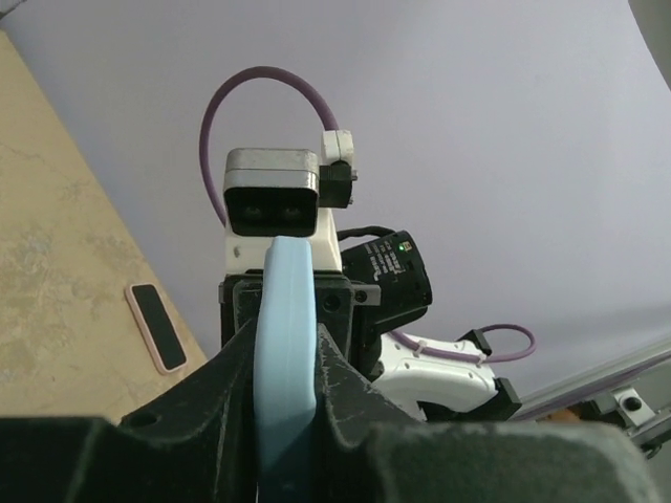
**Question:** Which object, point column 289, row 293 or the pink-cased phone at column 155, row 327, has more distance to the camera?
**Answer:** The pink-cased phone at column 155, row 327.

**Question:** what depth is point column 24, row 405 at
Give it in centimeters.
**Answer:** About 44.3 cm.

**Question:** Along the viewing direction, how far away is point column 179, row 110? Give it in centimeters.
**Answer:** About 75.5 cm.

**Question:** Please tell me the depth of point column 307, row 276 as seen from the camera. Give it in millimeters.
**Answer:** About 107 mm.

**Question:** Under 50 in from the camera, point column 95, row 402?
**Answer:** Yes.

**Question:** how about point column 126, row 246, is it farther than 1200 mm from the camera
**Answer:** No.

